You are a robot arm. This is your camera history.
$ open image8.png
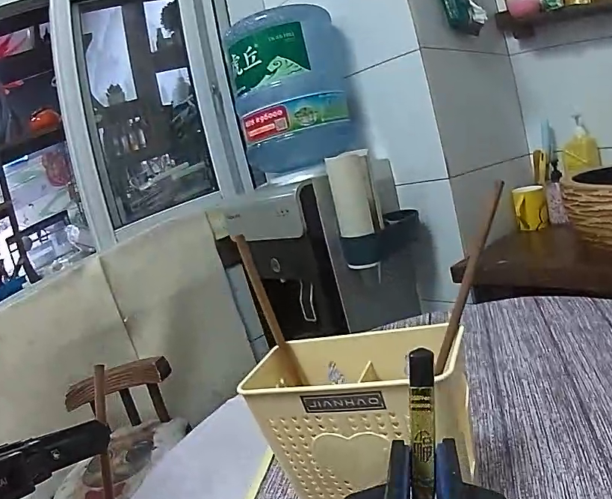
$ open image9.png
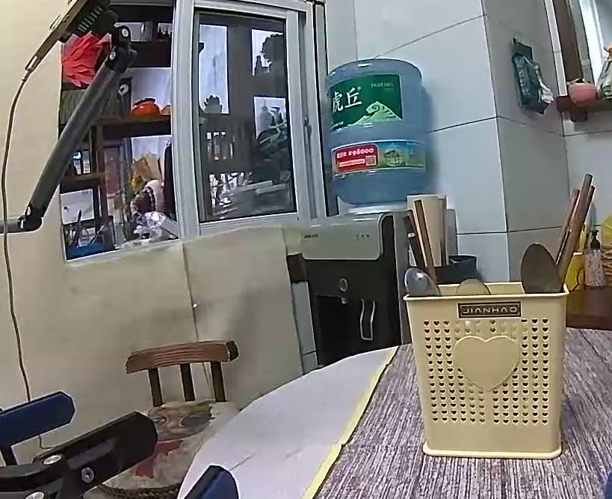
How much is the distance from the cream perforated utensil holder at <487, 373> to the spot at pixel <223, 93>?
around 46.1 inches
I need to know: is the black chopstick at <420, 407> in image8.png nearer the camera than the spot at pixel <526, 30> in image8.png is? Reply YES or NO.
YES
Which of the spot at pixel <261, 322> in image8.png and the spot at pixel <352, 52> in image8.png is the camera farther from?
the spot at pixel <261, 322> in image8.png
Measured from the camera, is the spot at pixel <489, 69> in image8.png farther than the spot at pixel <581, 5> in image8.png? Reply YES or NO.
YES
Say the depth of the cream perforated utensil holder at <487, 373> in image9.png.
around 14.2 inches
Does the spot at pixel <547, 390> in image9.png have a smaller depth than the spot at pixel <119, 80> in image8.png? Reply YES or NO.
YES
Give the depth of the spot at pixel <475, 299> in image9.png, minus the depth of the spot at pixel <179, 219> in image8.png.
-30.6 inches
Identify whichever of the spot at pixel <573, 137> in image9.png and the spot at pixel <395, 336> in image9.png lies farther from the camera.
the spot at pixel <573, 137> in image9.png
